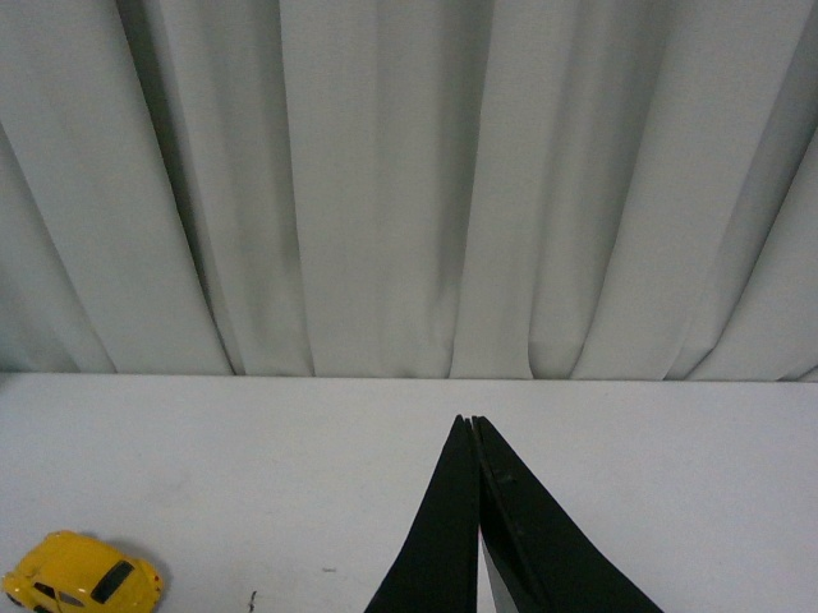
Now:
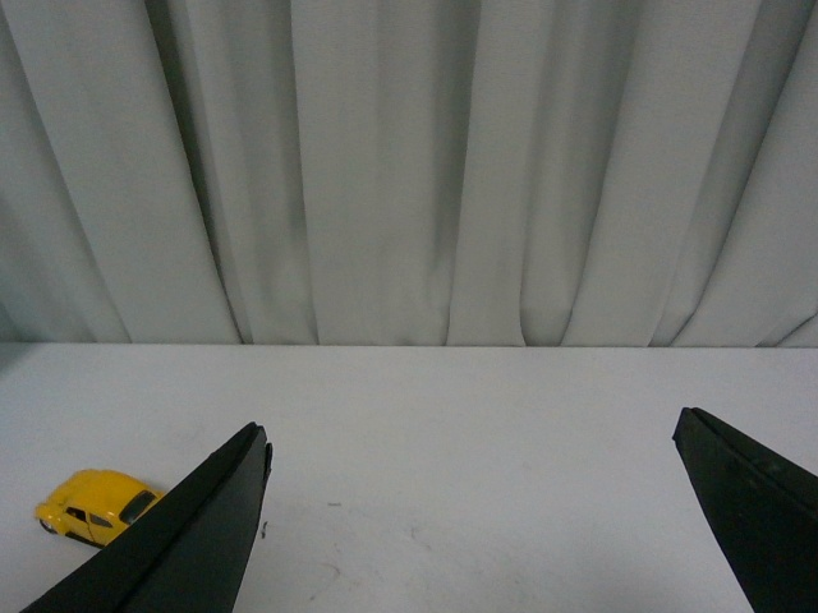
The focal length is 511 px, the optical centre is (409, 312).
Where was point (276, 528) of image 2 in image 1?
[266, 599]
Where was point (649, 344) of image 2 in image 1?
[665, 377]
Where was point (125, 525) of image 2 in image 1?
[98, 604]
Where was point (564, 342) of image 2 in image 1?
[574, 376]
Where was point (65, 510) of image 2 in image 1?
[33, 584]
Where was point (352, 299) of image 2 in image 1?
[349, 331]
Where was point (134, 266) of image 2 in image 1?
[115, 295]
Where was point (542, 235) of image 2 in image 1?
[555, 267]
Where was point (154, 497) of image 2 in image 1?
[132, 568]
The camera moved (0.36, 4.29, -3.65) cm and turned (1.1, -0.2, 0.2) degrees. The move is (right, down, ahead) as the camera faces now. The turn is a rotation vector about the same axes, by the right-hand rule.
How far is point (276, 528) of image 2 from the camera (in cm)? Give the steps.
In image 1: (266, 599)
Lens distortion: small
Without the rotation = (266, 599) rotated by (-1.1, 0.2, -0.2) degrees = (267, 612)
Shift in y = 612 - 528 = 84 px
Pixels from centre = 612 - 312 = 300 px
Depth = (focal length × move down - pixels from centre × move ahead) / shift = (511 × 4.29 - 300 × (-3.65)) / 84 = (2192.19 - (-1095)) / 84 = 3287.19 / 84 = 39.1 cm
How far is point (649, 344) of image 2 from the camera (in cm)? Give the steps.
In image 1: (665, 377)
Lens distortion: small
Without the rotation = (665, 377) rotated by (-1.1, 0.2, -0.2) degrees = (668, 386)
Shift in y = 386 - 344 = 42 px
Pixels from centre = 386 - 312 = 74 px
Depth = (focal length × move down - pixels from centre × move ahead) / shift = (511 × 4.29 - 74 × (-3.65)) / 42 = (2192.19 - (-270.1)) / 42 = 2462.29 / 42 = 58.6 cm
